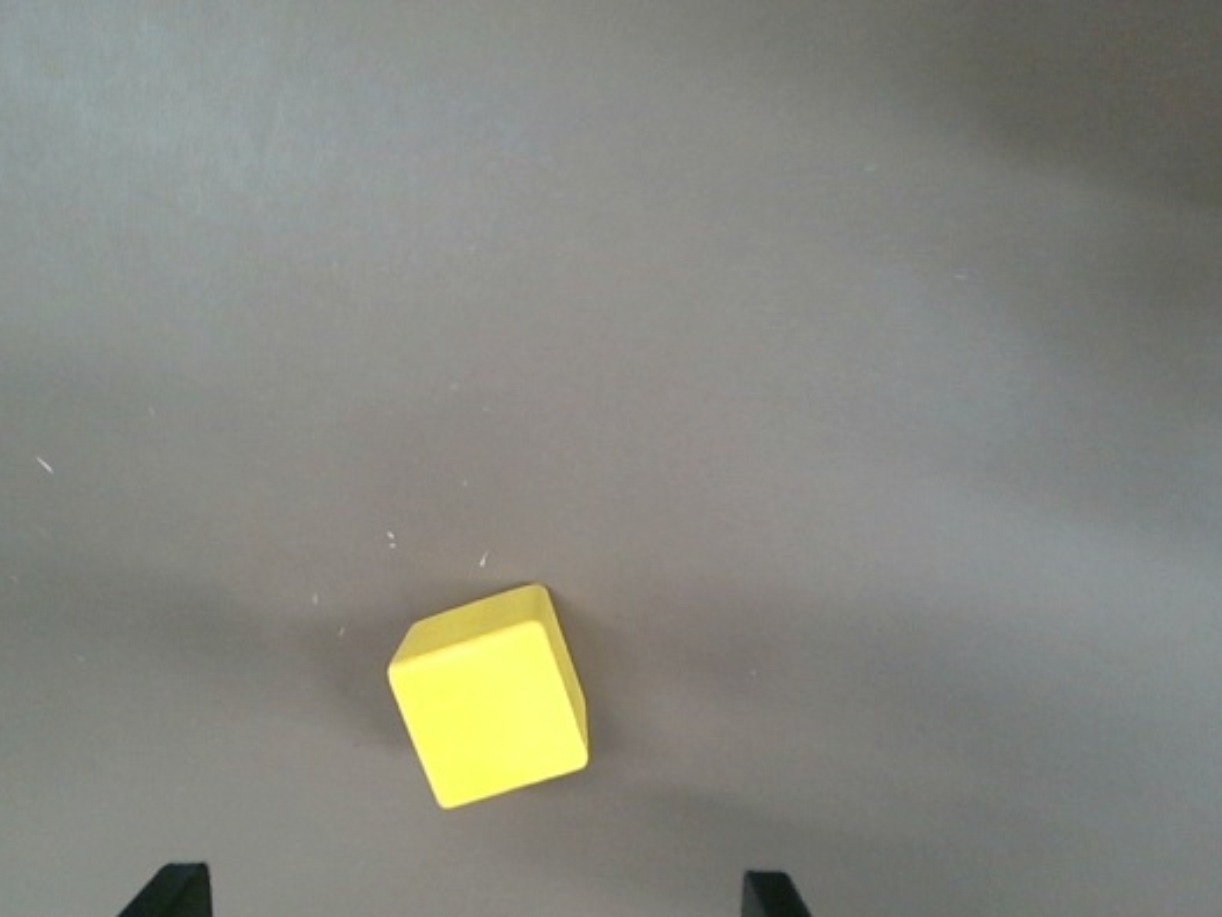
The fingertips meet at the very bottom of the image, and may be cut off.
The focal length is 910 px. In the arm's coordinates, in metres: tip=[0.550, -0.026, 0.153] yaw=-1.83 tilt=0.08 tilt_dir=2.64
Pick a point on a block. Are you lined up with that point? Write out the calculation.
Block: pixel (483, 682)
Going straight down, the gripper lands at: (511, 695)
Error right in the picture ≈ -0.007 m
Error up in the picture ≈ 0.004 m
Picture right, in the arm's axes = (cos(yaw), sin(yaw)) = (cos(-1.83), sin(-1.83)) = (-0.256, -0.967)
Picture up, in the arm's axes = (-sin(yaw), cos(yaw)) = (0.967, -0.256)
Move = error right * picture right + error up * picture up = -0.007 * (-0.256, -0.967) + 0.004 * (0.967, -0.256) = (0.006, 0.006) m
New position = tip + move = (0.550, -0.026) + (0.006, 0.006) = (0.556, -0.020) m
Length of the move = sqrt(0.006^2 + 0.006^2) = 0.008 m
Lined up (within 0.02 m)? 0.008 < 0.02, so yes
